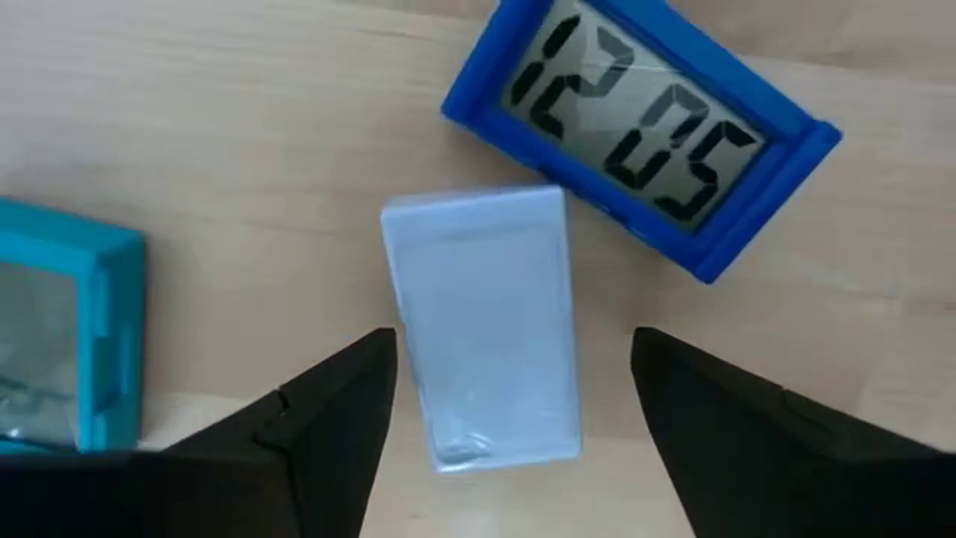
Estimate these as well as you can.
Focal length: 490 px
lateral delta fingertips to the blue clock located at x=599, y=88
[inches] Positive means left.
-0.4
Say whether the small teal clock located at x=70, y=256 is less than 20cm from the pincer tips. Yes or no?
Yes
